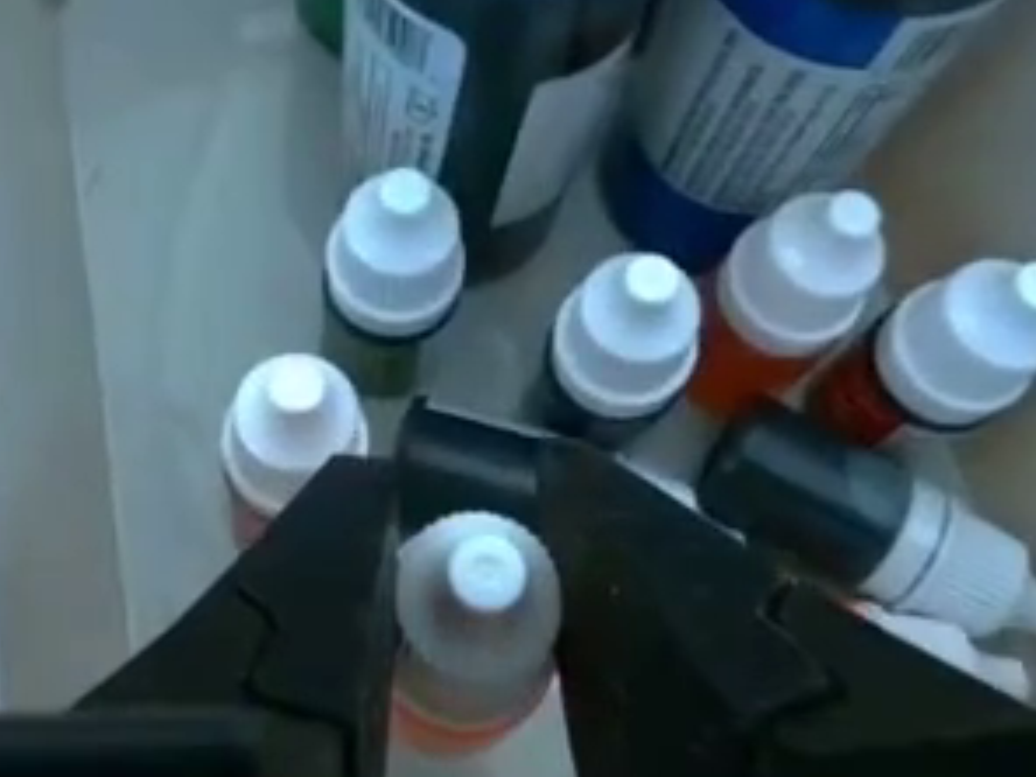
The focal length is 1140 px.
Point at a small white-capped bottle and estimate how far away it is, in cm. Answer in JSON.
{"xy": [463, 628], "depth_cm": 9.1}
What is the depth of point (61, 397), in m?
0.149
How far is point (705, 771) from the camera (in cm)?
6.5
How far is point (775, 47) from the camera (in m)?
0.130
